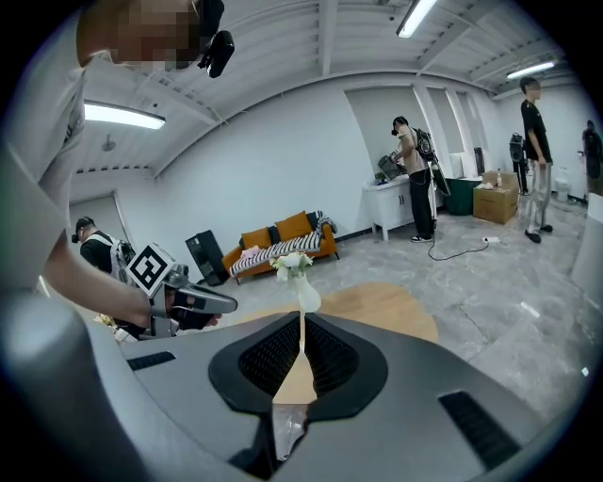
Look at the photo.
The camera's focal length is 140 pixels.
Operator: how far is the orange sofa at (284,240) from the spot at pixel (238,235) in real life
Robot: Approximately 3.1 feet.
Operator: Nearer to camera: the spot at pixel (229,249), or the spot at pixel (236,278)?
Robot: The spot at pixel (236,278) sits closer.
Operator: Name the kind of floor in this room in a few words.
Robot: Shiny grey marble-look floor.
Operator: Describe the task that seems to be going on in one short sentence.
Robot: People wearing backpacks and head-mounted gear seem to be using hand-held grippers to record handling tasks.
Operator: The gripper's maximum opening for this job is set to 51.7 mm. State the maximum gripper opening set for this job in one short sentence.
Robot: The maximum gripper opening is set to 51.7 mm.
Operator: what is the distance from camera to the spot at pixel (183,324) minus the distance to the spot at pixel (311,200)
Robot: Around -6.7 feet, I think.
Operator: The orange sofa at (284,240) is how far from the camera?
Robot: It's about 7.3 feet away.
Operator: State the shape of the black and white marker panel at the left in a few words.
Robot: Square, tilted like a diamond.
